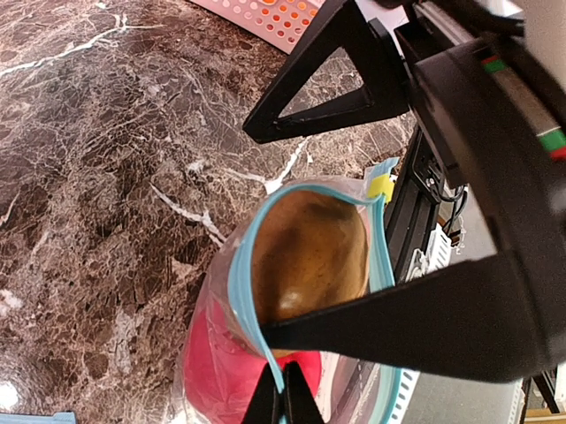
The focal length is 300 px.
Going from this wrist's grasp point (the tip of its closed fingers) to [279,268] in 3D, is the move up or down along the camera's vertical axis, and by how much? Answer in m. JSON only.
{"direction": "up", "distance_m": 0.036}

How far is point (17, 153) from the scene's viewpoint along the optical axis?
15.5 centimetres

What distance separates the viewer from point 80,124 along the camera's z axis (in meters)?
0.187

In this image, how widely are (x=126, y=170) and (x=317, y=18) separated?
0.160 metres

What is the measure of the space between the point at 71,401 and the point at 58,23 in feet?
1.027

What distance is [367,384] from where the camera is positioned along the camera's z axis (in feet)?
0.758

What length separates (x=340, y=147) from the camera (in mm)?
318

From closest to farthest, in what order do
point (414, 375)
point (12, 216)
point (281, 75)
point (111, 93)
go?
1. point (281, 75)
2. point (12, 216)
3. point (111, 93)
4. point (414, 375)

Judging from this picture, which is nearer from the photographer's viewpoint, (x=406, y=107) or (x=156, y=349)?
(x=406, y=107)

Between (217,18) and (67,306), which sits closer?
(67,306)

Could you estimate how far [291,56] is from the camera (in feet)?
0.374

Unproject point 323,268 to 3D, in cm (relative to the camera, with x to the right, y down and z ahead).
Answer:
(1.6, 1.9, 10.2)

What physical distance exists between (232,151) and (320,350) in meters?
0.203

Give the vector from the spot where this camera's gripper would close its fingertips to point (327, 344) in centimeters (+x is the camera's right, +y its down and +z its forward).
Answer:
(0.9, -2.4, -2.8)

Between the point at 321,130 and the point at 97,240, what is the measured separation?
14.9 cm

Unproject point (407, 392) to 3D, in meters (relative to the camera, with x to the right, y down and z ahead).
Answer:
(0.131, 0.178, 0.245)

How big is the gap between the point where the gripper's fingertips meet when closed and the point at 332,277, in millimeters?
38

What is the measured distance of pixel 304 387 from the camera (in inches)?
2.88

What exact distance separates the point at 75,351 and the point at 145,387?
0.157 feet

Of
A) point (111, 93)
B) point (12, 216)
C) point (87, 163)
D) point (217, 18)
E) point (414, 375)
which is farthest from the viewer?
point (217, 18)

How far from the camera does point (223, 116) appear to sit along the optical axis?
10.00 inches

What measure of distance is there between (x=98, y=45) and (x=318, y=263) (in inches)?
10.54

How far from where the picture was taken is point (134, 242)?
0.182 metres

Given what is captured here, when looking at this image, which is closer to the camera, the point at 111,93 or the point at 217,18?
the point at 111,93

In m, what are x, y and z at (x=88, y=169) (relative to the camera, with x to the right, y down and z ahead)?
(-0.129, -0.030, 0.181)

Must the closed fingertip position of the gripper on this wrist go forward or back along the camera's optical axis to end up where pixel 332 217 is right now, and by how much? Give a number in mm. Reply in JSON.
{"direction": "forward", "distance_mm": 20}

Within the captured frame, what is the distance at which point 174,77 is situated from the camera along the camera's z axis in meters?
0.243
